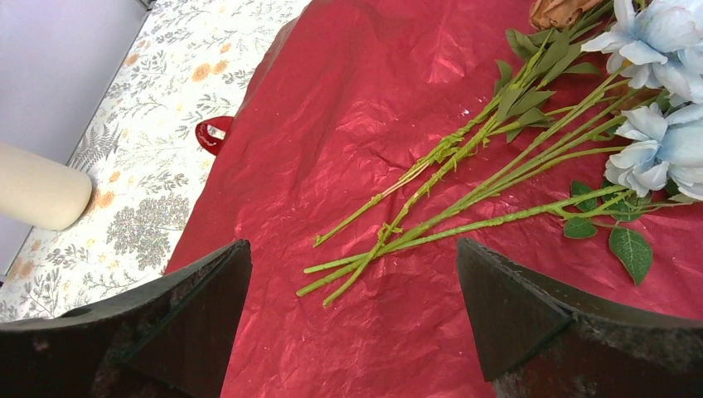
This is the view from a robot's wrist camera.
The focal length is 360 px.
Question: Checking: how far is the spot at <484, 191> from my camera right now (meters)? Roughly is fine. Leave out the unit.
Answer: 0.28

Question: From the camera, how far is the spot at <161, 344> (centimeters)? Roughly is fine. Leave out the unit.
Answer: 8

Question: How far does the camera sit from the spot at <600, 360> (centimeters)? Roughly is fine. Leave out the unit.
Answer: 6

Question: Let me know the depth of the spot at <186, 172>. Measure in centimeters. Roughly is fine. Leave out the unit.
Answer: 48

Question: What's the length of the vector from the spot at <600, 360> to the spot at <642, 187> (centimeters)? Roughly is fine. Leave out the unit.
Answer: 23

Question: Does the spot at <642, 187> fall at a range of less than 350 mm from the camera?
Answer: yep

